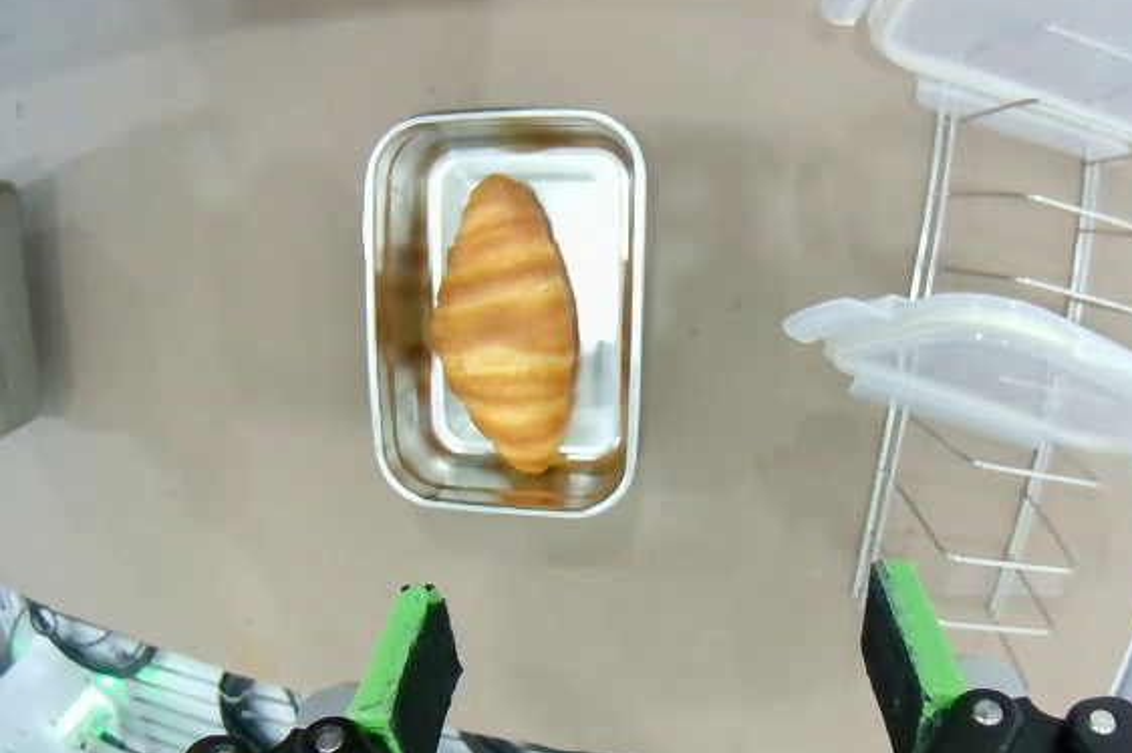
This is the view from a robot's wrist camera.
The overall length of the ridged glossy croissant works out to 0.14 metres.
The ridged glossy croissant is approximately 0.07 metres in width.
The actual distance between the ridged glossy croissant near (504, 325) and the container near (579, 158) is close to 0.10 metres.
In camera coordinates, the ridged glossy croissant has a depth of 0.33 metres.
